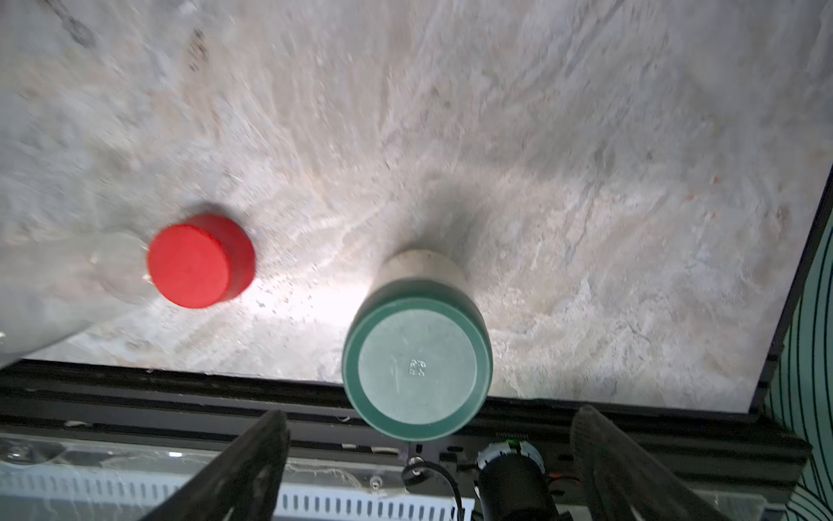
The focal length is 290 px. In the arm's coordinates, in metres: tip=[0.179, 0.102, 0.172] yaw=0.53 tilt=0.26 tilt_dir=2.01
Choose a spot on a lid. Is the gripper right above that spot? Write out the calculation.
Lid: pixel (417, 364)
Going straight down, the gripper lands at: (423, 340)
Offset right in the picture ≈ -0.003 m
Offset up in the picture ≈ -0.013 m
Picture right, in the arm's axes = (cos(yaw), sin(yaw)) = (cos(0.53), sin(0.53)) = (0.863, 0.506)
Picture up, in the arm's axes = (-sin(yaw), cos(yaw)) = (-0.506, 0.863)
Move = offset right × picture right + offset up × picture up = -0.003 × (0.863, 0.506) + (-0.013) × (-0.506, 0.863) = (0.004, -0.013) m
New position = tip + move = (0.179, 0.102) + (0.004, -0.013) = (0.183, 0.089) m
Length of the move = √(0.004² + (-0.013)²) = 0.014 m
Lined up (within 0.02 m)? 0.014 < 0.02, so yes
